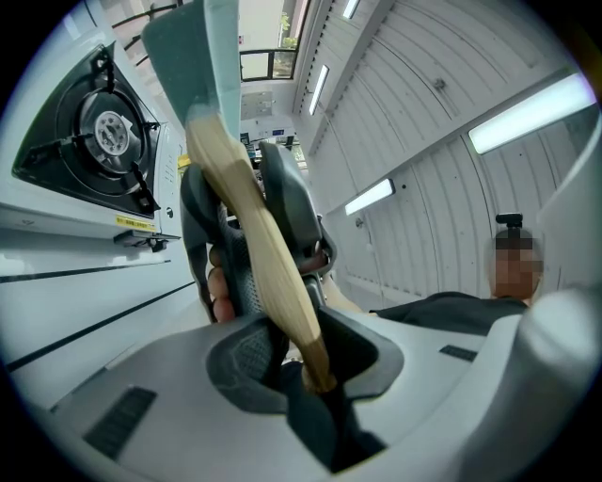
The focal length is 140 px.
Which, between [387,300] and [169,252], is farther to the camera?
[387,300]

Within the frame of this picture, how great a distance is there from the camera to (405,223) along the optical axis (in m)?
1.68

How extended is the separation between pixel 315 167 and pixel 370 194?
2.32 metres

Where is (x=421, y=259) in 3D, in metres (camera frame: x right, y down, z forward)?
(1.610, 0.258, 1.551)

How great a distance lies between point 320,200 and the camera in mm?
3812

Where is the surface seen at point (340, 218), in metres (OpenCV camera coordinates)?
(0.908, -0.480, 3.134)

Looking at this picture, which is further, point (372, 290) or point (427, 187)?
point (372, 290)

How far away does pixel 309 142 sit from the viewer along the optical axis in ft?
10.52

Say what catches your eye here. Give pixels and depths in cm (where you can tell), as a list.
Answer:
- pan [186,59]
- handle [252,240]: 6.4 cm
- black burner [104,131]

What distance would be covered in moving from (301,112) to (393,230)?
3781 mm

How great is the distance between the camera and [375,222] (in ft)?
7.22

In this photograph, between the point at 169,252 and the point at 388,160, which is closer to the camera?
the point at 169,252

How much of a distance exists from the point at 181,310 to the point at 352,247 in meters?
3.09

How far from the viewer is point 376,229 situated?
7.300 ft

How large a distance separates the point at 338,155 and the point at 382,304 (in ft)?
10.13

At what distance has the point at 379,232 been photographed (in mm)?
2178

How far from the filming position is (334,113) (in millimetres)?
2272

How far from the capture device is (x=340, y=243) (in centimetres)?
343.0
